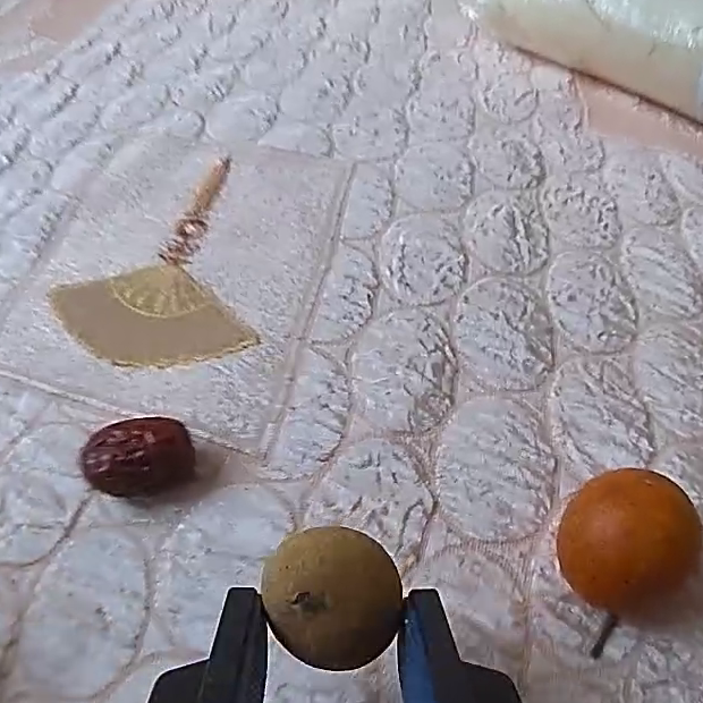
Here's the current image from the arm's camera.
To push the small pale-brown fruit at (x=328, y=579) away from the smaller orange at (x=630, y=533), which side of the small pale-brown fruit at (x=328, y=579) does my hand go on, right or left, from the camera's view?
right
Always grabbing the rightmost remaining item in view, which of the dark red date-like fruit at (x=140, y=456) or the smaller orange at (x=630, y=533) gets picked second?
the dark red date-like fruit
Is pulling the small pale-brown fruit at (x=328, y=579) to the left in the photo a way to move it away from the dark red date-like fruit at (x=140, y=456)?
no
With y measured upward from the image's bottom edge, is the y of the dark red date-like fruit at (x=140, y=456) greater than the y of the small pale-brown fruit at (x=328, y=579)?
yes
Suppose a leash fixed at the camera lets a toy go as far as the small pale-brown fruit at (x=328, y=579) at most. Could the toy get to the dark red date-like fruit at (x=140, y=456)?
no
